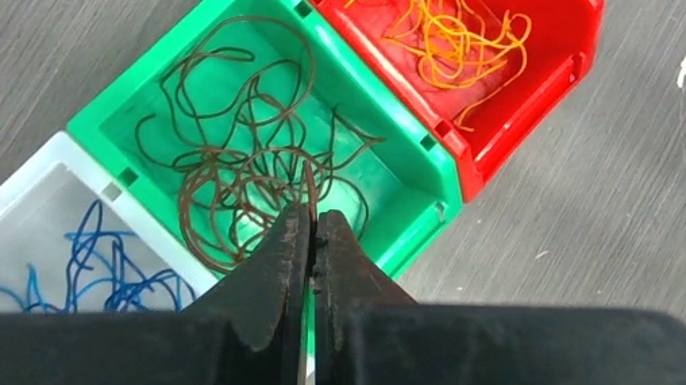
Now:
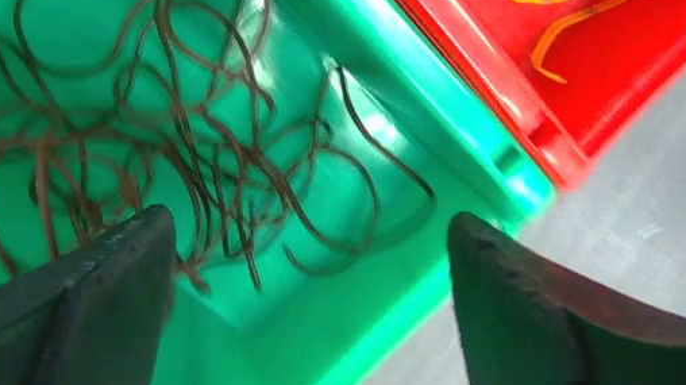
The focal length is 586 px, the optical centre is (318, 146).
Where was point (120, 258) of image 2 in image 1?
on the gripper
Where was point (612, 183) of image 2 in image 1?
[506, 220]
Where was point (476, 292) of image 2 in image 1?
on the gripper
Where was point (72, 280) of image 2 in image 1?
on the gripper
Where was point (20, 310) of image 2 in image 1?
on the gripper
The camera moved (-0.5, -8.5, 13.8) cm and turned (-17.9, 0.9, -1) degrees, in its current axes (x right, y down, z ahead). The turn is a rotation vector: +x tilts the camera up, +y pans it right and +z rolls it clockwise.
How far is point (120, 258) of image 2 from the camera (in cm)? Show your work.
Match in image 1: it moves with the camera, so can't triangulate
Depth ~ 10.9 cm
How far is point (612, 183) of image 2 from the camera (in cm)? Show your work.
Match in image 1: (506, 220)
Lens distortion: small
With the camera's turn undone = (506, 220) rotated by (17.9, -0.9, 1) degrees = (498, 39)
Parallax in y = 39 - 183 = -144 px
Pixels from centre = 39 - 146 = -107 px
Depth = (focal length * move down - pixels from centre * move ahead) / parallax = (586 * (-8.5) - (-107) * 13.8) / (-144) = (-4981 - (-1476.6)) / (-144) = -3504.4 / (-144) = 24.3 cm
